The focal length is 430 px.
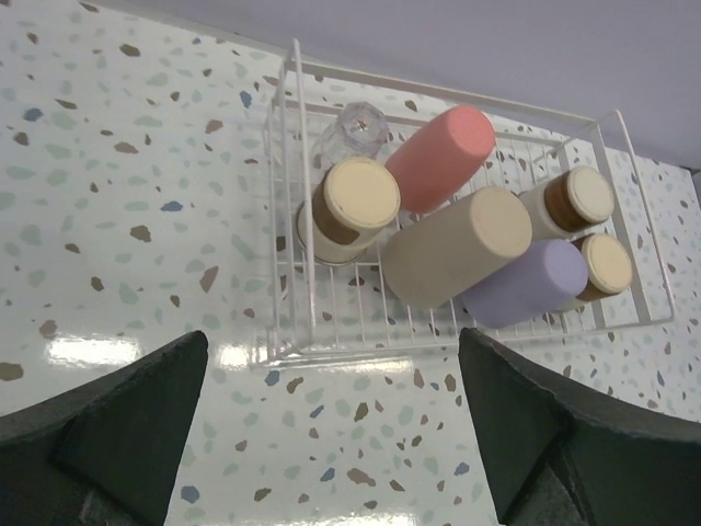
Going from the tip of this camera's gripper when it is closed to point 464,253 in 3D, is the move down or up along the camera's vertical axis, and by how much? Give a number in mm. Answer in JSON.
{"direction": "up", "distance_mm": 34}

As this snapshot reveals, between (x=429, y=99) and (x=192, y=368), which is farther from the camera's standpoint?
(x=429, y=99)

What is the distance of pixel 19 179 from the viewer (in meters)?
0.368

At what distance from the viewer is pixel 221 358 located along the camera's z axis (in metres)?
0.391

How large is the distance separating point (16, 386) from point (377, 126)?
36.4 cm

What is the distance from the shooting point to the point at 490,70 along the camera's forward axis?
1.856 feet

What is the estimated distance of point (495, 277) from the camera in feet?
1.346

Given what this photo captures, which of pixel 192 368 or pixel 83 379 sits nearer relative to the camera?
pixel 192 368

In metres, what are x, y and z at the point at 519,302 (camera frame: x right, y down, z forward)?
(0.152, 0.034, 0.398)

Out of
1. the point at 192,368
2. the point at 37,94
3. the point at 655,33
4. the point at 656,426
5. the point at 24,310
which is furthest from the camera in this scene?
the point at 655,33

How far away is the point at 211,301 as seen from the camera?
402 mm

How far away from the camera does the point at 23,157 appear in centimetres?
37.5

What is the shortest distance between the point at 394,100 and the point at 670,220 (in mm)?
529

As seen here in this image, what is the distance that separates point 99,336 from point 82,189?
0.449 ft

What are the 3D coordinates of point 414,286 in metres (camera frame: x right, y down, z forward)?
(0.053, 0.019, 0.398)

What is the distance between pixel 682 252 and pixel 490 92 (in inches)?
17.04

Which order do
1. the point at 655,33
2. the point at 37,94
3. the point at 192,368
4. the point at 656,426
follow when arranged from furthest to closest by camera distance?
the point at 655,33 → the point at 37,94 → the point at 192,368 → the point at 656,426

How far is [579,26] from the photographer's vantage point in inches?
19.68

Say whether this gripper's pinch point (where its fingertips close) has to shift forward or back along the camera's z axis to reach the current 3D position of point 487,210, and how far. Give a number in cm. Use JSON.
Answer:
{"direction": "forward", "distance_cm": 17.9}

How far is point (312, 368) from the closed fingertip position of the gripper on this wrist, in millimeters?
284

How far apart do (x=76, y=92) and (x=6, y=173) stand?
10.2 centimetres

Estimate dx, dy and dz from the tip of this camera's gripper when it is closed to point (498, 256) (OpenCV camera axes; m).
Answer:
(0.115, -0.032, 0.175)

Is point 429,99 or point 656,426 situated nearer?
point 656,426

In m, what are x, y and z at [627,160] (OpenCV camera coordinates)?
(0.458, -0.180, 0.719)

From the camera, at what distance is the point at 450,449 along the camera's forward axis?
45.1 cm

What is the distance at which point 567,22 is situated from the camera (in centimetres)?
49.3

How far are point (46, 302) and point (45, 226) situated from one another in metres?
0.068
